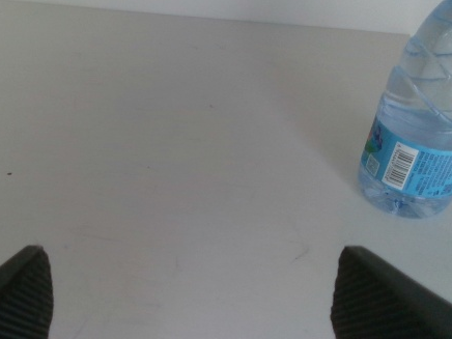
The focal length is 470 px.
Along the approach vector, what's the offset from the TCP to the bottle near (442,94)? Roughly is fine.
17 cm
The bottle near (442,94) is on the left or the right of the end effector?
right
